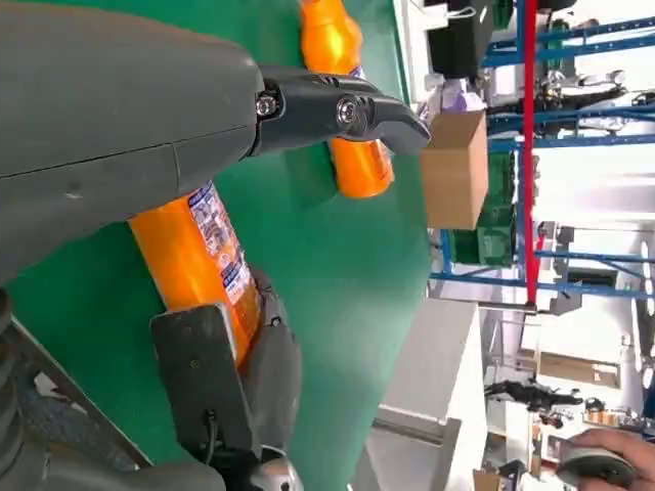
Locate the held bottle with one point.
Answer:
(199, 257)

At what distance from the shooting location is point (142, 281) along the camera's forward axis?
34.4 cm

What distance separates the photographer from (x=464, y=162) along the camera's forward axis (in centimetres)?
88.9

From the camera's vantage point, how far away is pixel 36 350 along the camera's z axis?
0.273m

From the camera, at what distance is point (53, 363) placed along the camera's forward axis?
28.2 cm
